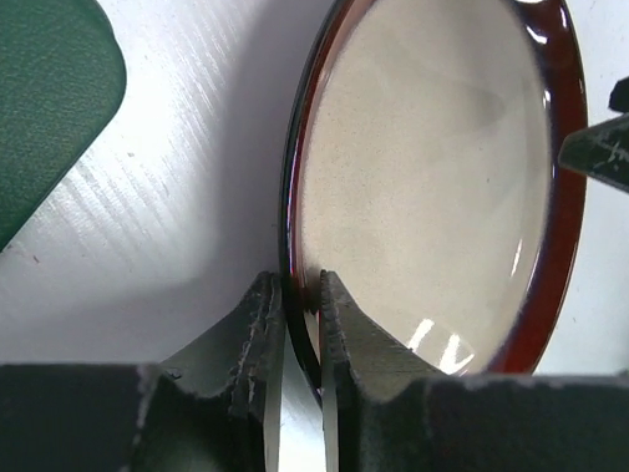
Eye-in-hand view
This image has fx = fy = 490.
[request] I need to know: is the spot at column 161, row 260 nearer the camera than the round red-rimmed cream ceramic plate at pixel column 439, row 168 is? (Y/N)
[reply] Y.
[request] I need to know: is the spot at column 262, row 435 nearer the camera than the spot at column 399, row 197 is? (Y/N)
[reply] Y.
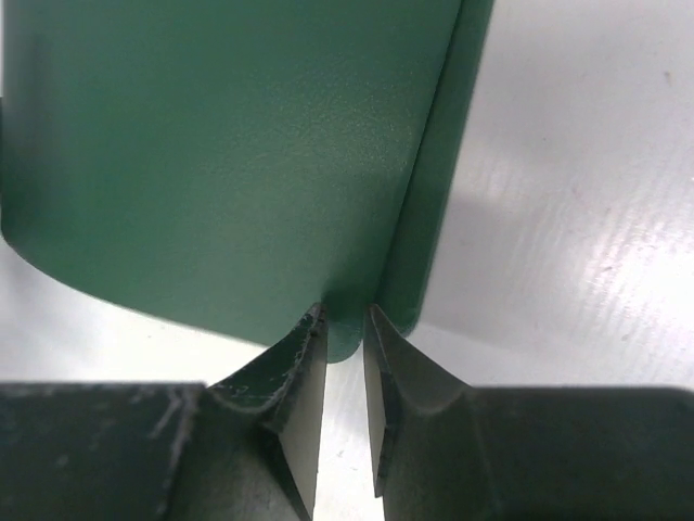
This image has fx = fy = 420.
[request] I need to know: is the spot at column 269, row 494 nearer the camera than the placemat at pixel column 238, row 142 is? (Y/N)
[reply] Y.
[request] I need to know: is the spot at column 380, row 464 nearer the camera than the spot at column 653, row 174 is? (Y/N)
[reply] Y.
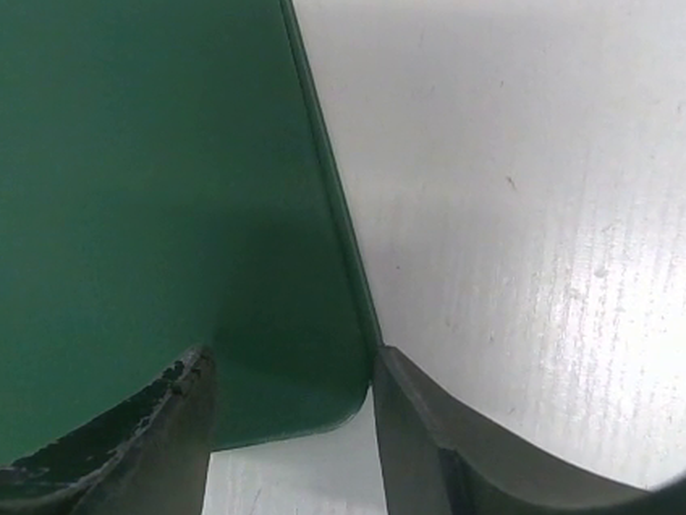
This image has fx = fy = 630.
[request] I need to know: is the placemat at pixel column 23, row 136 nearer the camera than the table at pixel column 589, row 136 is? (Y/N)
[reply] N.
